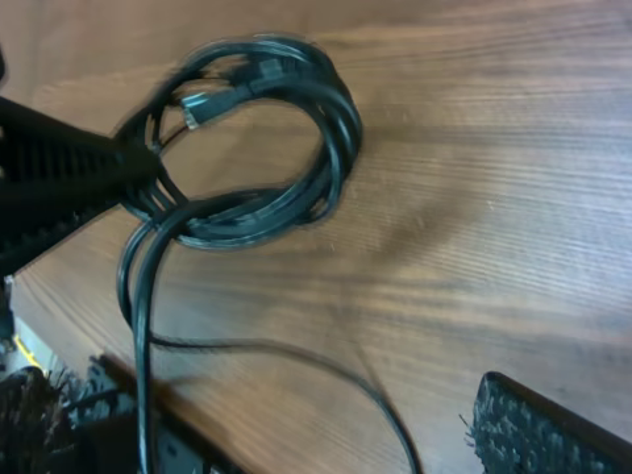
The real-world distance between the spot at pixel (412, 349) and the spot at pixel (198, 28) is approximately 375 mm.
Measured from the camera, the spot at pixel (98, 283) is 550 mm away.
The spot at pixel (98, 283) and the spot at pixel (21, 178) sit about 439 mm from each other.
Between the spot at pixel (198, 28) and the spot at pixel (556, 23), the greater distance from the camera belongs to the spot at pixel (198, 28).
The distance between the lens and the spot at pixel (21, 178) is 158 mm.
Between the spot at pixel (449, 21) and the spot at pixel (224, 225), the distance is 199 mm.
